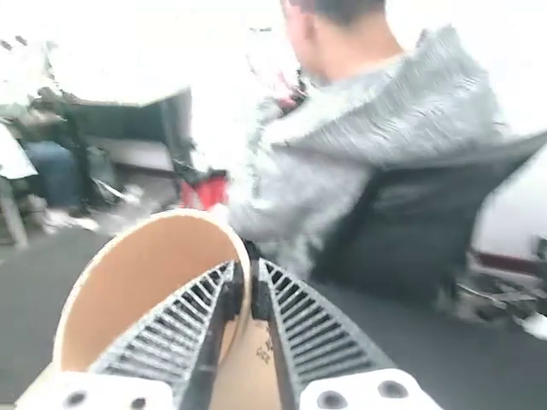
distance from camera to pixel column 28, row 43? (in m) Estimated at 2.213 m.
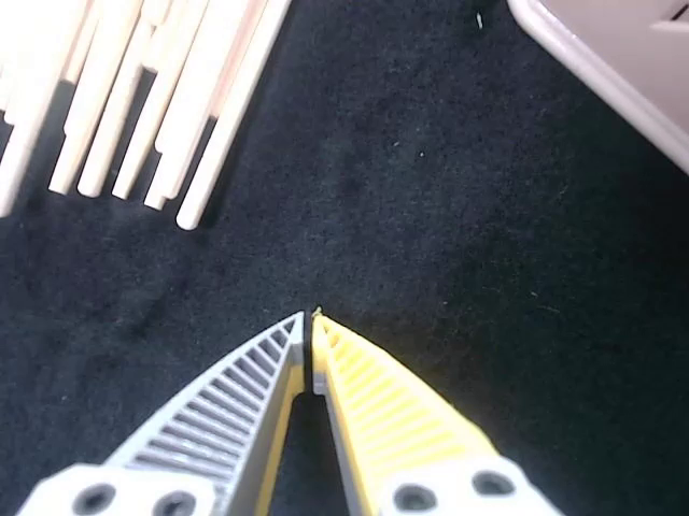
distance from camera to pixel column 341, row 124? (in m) Estimated at 0.150 m.
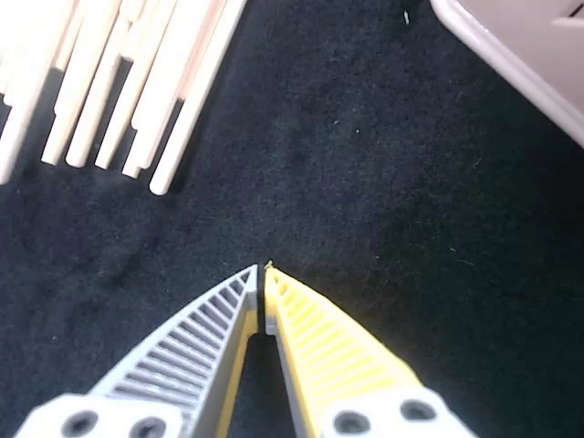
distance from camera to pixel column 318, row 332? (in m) Estimated at 0.100 m.
